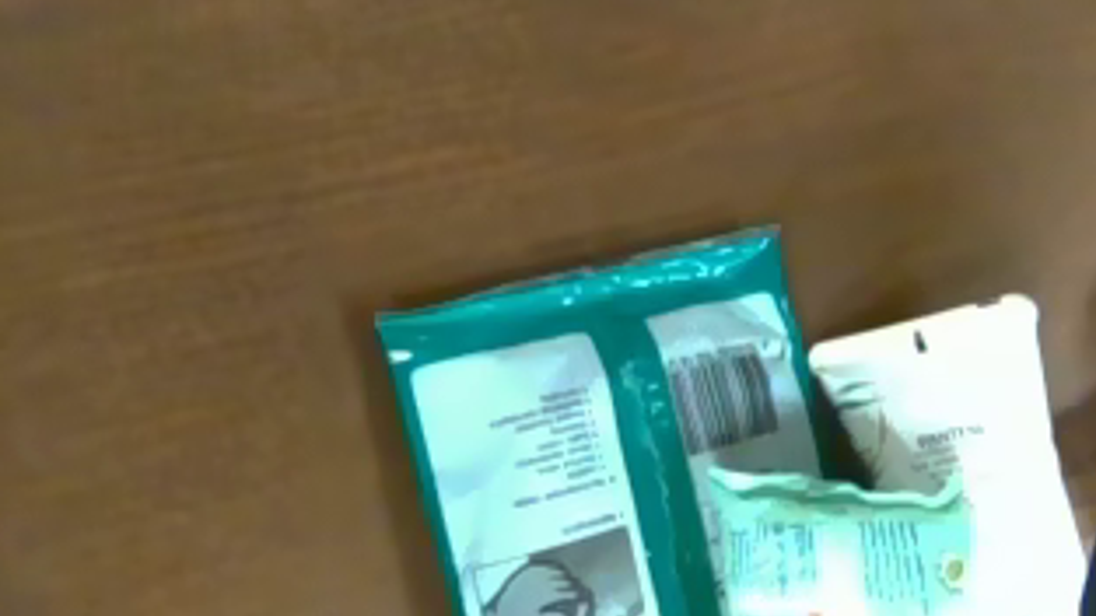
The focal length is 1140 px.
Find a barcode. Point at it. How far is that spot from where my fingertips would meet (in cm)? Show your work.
Where the fingertips would meet: at (521, 573), depth ≈ 9.5 cm
Barcode: at (719, 379), depth ≈ 37.6 cm
Ahead = object depth - fingertip depth = 37.6 - 9.5 = 28.1 cm
Right of the fingertips ≈ 6.3 cm
Down from the fingertips ≈ 3.5 cm
Straight-line distance = √(ahead² + right² + down²) = √(28.1² + 6.3² + 3.5²) = 29.0 cm
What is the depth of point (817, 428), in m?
0.385
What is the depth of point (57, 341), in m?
0.356
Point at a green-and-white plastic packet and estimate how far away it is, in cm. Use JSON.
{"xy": [604, 379], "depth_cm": 36.5}
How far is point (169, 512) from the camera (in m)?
0.349
